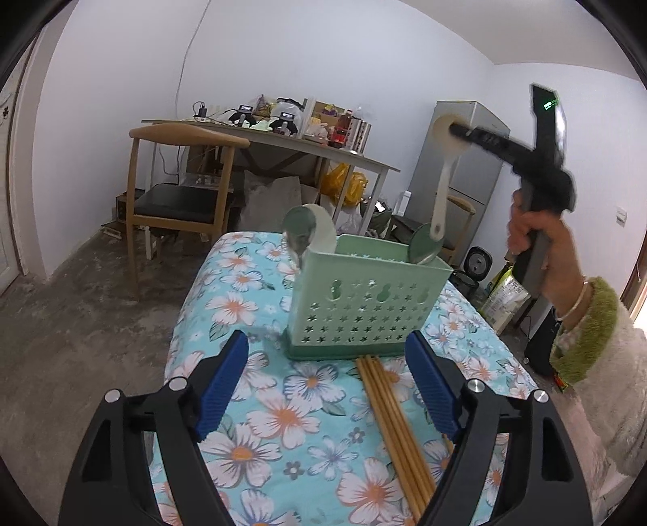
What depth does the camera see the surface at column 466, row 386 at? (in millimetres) 70 millimetres
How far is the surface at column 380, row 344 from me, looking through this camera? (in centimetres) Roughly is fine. 31 centimetres
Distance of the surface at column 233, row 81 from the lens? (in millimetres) 1635 millimetres
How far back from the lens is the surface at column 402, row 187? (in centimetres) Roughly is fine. 241 centimetres
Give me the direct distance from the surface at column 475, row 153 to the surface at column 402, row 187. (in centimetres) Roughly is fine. 89 centimetres
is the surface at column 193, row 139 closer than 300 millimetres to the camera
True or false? False
